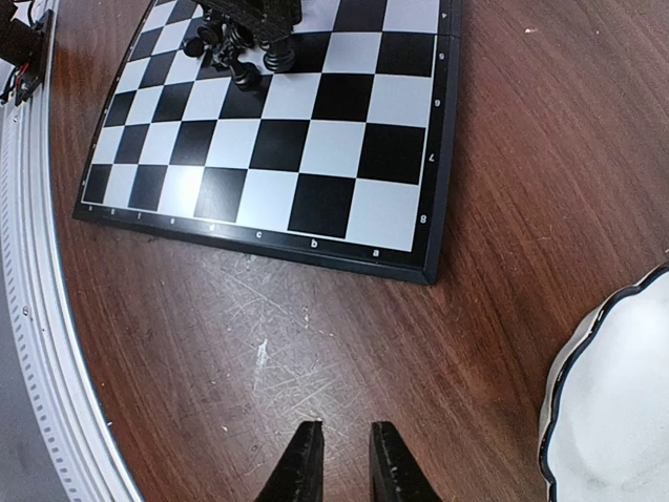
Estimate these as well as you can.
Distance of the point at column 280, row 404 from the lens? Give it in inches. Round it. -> Its depth is about 8 inches.
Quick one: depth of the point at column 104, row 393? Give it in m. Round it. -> Somewhere near 0.23 meters.
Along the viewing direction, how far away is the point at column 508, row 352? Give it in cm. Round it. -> Looks like 16 centimeters.
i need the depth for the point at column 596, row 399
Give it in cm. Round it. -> The depth is 14 centimeters.
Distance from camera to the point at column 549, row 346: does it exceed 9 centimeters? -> Yes
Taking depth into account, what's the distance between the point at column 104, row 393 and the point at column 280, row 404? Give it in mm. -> Just about 162 millimeters.
